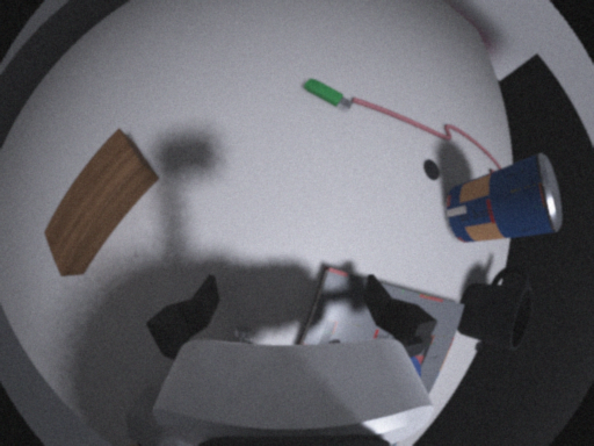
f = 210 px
measured depth of the block @ [98, 203]:
10.2cm.
the coin @ [430, 170] distance from lens:
18.8cm.
far object the bolt @ [243, 332] vs the plug @ [327, 94]:
The plug.
the point at [367, 206] minus the point at [244, 287] depth:
2.5cm.
camera range to the can @ [506, 202]:
10.8cm.
measured depth of the point at [326, 57]:
19.0cm.
the point at [176, 38] camera range:
16.5cm.
